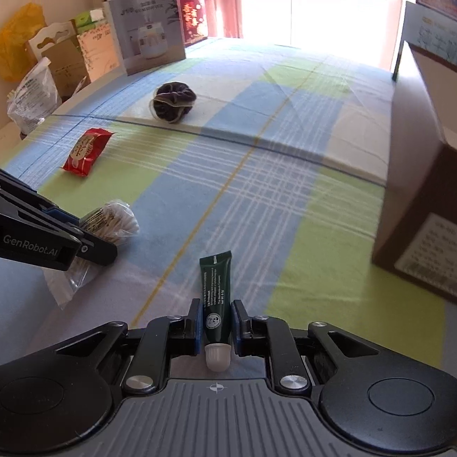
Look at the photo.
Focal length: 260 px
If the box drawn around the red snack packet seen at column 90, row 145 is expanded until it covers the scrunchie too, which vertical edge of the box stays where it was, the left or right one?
left
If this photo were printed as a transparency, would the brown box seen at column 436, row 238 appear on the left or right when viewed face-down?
left
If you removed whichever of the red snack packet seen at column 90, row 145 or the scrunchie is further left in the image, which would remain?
the scrunchie
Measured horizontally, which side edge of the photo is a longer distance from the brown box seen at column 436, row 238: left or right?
left
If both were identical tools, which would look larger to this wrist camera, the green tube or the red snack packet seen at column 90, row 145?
the green tube
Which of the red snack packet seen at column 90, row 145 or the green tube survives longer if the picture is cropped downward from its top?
the green tube
